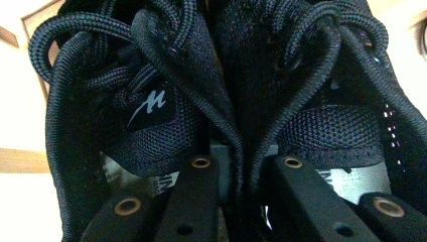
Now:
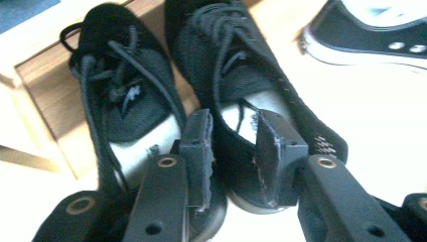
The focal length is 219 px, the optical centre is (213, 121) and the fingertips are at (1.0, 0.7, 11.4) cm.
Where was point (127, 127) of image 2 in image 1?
[131, 151]
